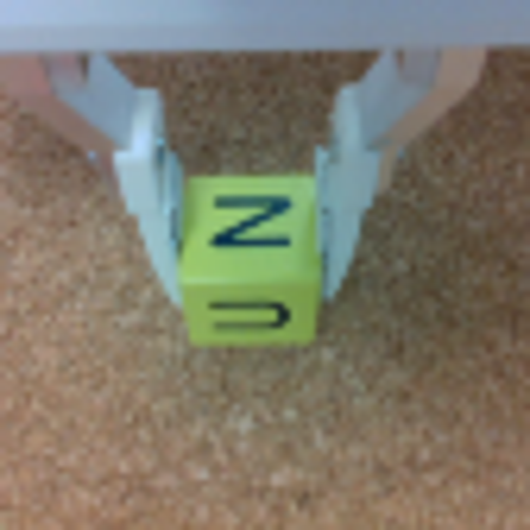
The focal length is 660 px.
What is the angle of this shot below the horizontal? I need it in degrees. 66
